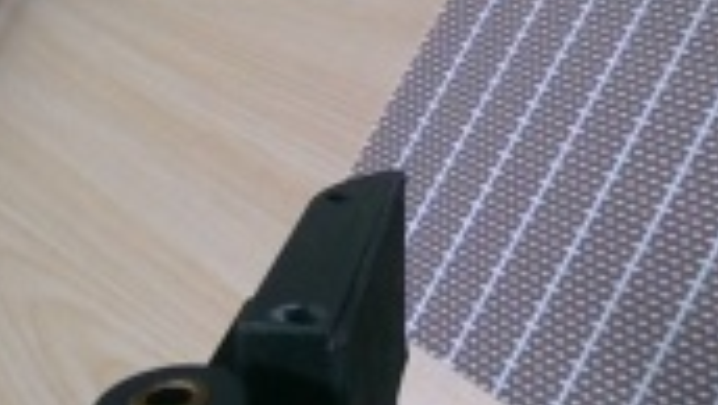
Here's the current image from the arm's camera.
### Which one is deeper in the image, point (711, 344) or point (436, 152)?
point (436, 152)

### how far is point (419, 265) from point (102, 269) in real life
In cm, please.
11.1cm

### Point (48, 98): less than 50cm from camera? Write 1 for yes and 0 for no.
1

